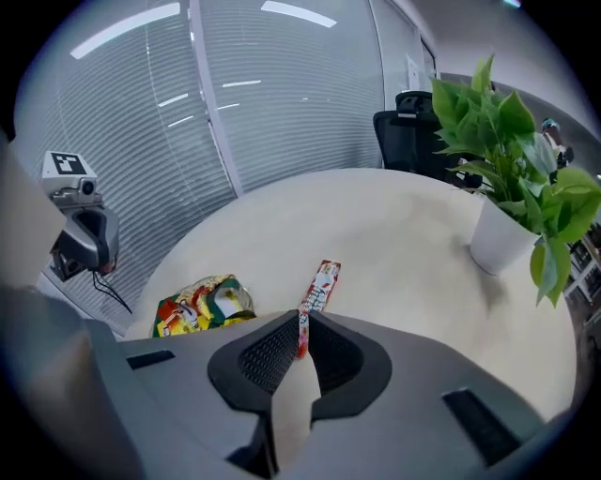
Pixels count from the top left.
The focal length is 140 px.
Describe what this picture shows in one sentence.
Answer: A gripper with black-padded jaws reaches over a pale round table holding a colourful snack bag, a slim red and white wrapped bar and a potted green plant, with blinds and a black chair behind.
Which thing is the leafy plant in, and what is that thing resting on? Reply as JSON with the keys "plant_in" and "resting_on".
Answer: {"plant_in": "white pot", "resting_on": "round table"}
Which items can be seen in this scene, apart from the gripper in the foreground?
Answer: Table, potted plant, colourful packet, slim wrapped bar, black chair, blinds, device with a square marker
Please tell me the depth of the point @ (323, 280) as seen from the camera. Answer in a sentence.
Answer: Relative to the camera, the point @ (323, 280) sits at a depth of 0.162 meters.
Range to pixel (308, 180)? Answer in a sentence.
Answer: Relative to the camera, pixel (308, 180) sits at a depth of 0.487 meters.
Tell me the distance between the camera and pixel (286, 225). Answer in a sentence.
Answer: Looking through the camera, pixel (286, 225) is about 0.285 meters away.
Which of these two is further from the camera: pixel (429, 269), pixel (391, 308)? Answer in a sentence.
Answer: Of the pair pixel (429, 269) and pixel (391, 308), the one farther out is pixel (429, 269).
